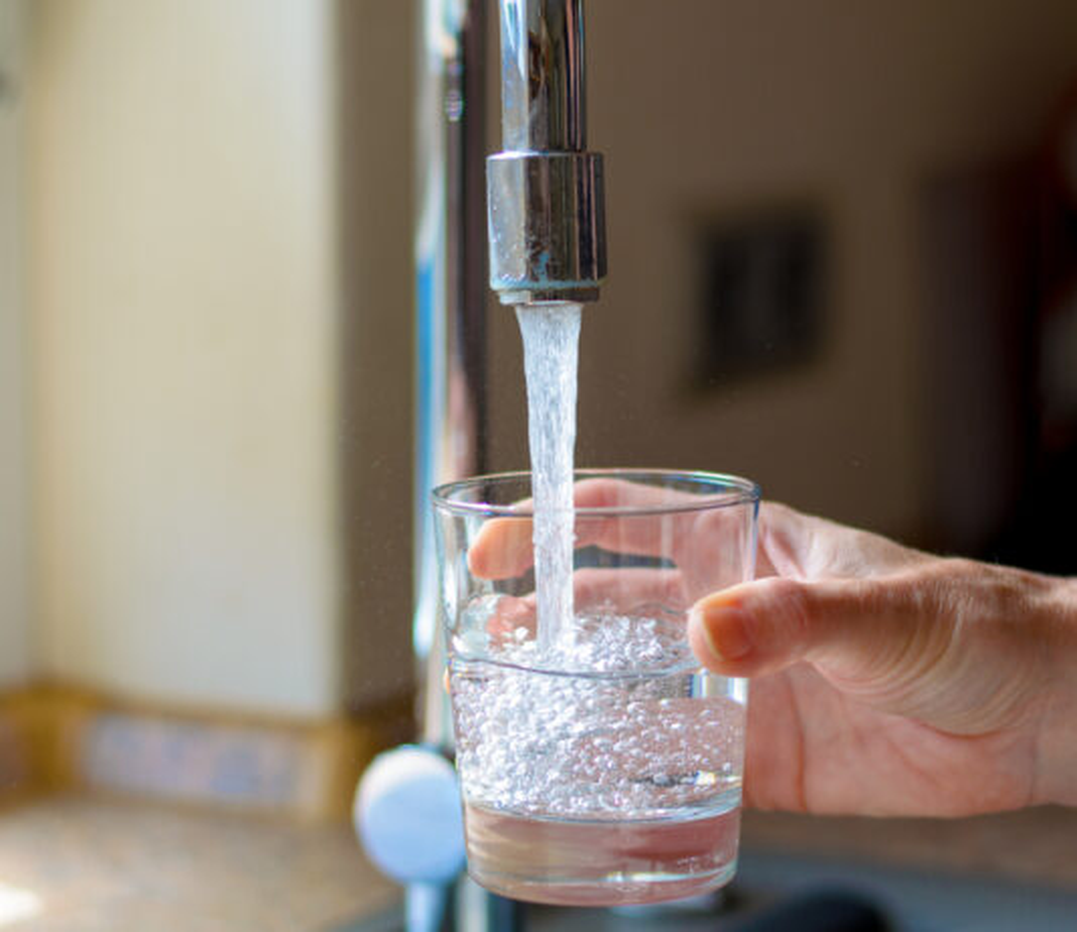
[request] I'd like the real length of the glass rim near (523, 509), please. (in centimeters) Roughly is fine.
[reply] 8 cm
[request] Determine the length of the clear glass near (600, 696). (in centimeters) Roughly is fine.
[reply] 10 cm
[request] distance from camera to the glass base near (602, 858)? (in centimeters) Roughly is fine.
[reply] 55 cm
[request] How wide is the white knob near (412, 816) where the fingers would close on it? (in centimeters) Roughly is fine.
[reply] 4 cm
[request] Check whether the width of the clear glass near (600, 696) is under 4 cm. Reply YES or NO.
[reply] NO
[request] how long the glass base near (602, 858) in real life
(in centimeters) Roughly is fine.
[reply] 7 cm
